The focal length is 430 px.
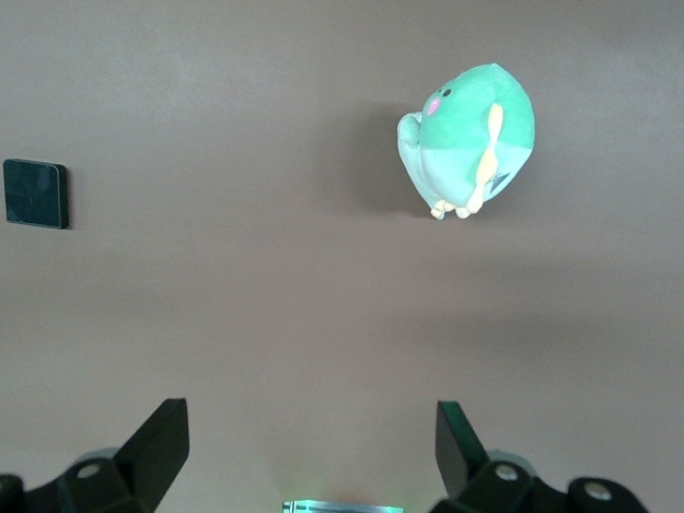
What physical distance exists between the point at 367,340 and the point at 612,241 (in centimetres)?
35.5

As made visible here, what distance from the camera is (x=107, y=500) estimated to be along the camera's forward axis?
10.0 centimetres

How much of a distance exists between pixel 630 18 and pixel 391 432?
624 mm

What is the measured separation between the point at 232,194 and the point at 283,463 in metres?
0.417

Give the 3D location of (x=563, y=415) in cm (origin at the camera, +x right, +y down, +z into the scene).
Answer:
(32.7, 23.5, 61.8)

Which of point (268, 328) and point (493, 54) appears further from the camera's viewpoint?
point (268, 328)

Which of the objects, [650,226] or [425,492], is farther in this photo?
[425,492]

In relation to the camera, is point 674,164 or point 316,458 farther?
point 316,458

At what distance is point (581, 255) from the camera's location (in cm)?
56.3

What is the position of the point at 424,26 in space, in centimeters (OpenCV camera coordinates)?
(9.8, -27.5, 50.3)

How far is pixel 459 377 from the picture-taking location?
0.609 metres

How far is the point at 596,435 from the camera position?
62.4cm

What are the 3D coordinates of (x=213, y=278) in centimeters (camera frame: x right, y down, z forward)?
(-17.7, 3.0, 58.5)

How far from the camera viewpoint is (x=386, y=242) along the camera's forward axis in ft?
1.859

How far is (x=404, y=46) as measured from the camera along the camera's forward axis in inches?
20.03

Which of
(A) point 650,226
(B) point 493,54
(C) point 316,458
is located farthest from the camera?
(C) point 316,458

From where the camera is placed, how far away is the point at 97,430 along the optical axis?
0.648 metres

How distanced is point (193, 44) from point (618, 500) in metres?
0.579

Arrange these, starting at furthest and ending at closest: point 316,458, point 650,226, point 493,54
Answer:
point 316,458
point 650,226
point 493,54

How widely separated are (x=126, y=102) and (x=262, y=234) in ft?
0.776

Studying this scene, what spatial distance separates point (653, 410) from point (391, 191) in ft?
1.655

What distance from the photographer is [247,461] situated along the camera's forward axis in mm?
653

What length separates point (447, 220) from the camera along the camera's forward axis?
0.558m
